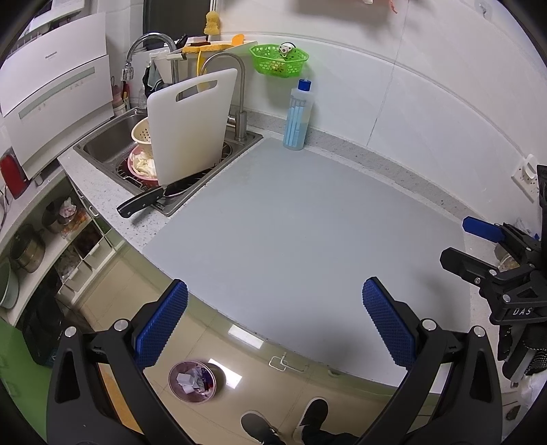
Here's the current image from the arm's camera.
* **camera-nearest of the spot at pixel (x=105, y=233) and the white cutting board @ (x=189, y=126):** The white cutting board @ (x=189, y=126).
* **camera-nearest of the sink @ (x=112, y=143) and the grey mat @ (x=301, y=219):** The grey mat.
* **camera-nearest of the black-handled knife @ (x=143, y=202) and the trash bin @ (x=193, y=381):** The black-handled knife.
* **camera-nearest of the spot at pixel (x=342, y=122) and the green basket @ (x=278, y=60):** The green basket @ (x=278, y=60).
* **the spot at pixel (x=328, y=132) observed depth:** 58.3 centimetres.
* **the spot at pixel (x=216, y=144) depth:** 52.6 centimetres.
